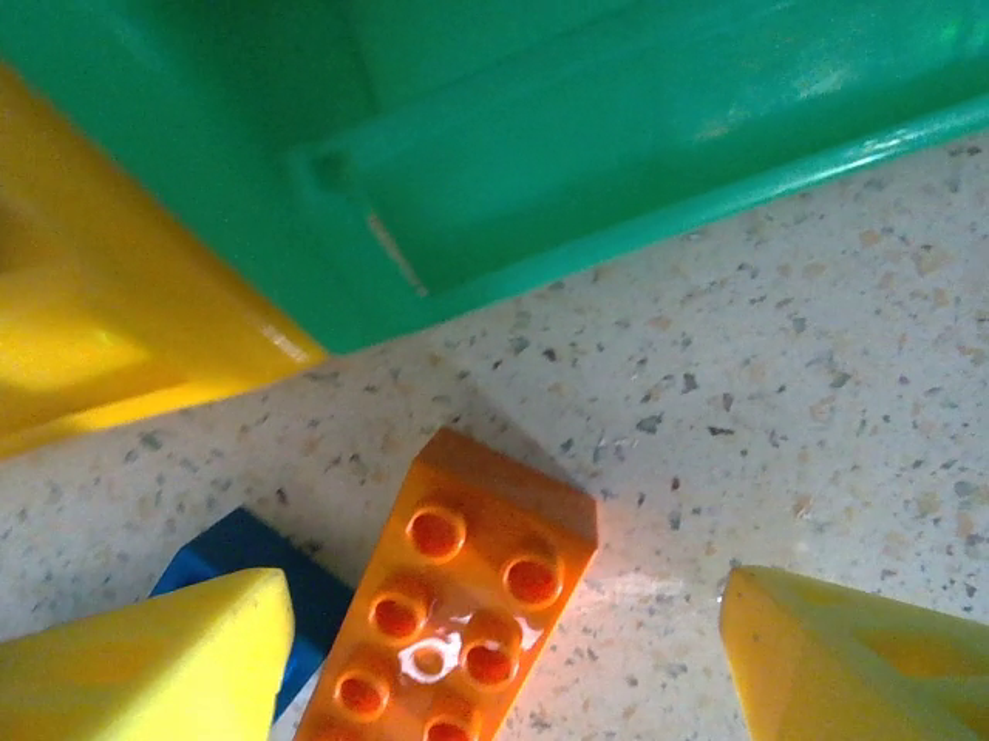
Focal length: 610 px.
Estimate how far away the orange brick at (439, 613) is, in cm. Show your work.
Physical size ≈ 3.1 cm
Edges: (361, 579), (536, 657)
Size in pixels = sqrt((536 - 361)^2 + (657 - 579)^2) = 192 px
Depth = focal length * physical size / size in pixels = 610 * 3.1 / 192 = 9.8 cm
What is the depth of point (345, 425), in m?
0.114
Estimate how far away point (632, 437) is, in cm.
10.7
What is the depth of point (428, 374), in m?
0.110
